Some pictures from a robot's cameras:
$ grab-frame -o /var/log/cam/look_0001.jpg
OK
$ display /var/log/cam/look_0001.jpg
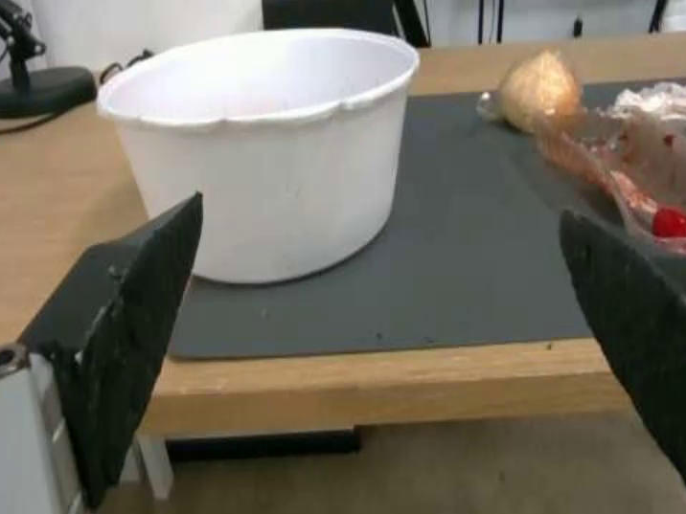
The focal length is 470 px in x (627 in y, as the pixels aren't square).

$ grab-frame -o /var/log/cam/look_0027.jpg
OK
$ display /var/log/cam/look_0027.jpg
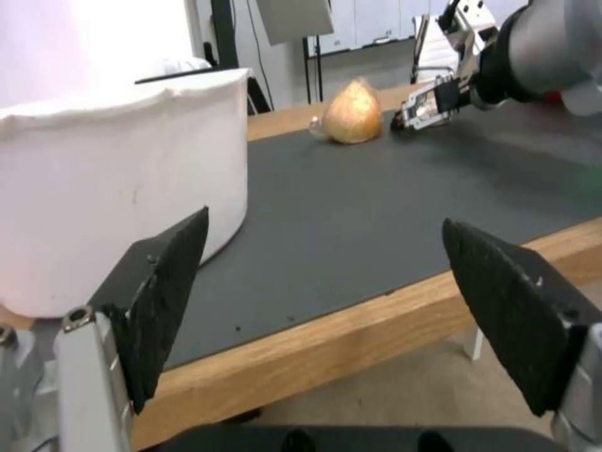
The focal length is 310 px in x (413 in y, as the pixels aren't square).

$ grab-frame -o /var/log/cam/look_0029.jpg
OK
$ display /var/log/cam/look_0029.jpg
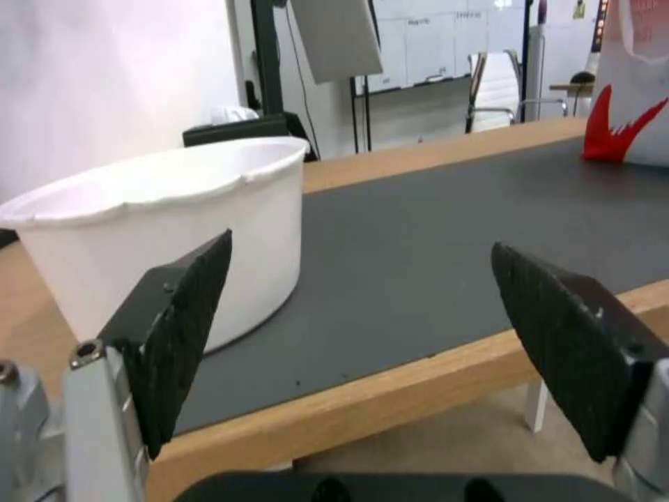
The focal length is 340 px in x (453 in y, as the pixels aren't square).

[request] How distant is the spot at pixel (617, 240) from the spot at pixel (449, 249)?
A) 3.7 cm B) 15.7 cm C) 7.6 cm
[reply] B) 15.7 cm
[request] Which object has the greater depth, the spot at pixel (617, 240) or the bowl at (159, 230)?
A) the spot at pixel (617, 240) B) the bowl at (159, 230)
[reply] A) the spot at pixel (617, 240)
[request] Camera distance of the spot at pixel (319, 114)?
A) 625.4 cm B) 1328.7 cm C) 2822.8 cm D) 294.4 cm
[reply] D) 294.4 cm
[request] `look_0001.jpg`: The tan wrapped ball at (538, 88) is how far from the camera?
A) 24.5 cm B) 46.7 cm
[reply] B) 46.7 cm
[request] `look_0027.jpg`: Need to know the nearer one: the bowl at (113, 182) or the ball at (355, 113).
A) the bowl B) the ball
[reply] A) the bowl
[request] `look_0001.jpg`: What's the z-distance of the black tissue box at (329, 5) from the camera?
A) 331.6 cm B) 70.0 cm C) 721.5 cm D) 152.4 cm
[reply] B) 70.0 cm
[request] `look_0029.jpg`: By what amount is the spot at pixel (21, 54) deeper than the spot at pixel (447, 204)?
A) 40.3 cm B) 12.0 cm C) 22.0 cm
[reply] C) 22.0 cm
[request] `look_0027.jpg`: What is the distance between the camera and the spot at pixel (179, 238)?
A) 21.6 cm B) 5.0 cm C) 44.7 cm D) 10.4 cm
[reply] D) 10.4 cm
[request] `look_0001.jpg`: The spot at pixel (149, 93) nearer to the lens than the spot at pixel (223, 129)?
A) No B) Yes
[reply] A) No
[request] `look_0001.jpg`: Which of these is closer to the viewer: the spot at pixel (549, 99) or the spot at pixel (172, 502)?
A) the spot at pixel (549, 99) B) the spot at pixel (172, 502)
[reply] A) the spot at pixel (549, 99)
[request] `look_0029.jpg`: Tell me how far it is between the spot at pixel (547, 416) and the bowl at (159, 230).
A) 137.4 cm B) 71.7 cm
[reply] A) 137.4 cm
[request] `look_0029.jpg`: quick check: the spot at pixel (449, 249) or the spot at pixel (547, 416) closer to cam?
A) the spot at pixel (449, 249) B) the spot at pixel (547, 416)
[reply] A) the spot at pixel (449, 249)
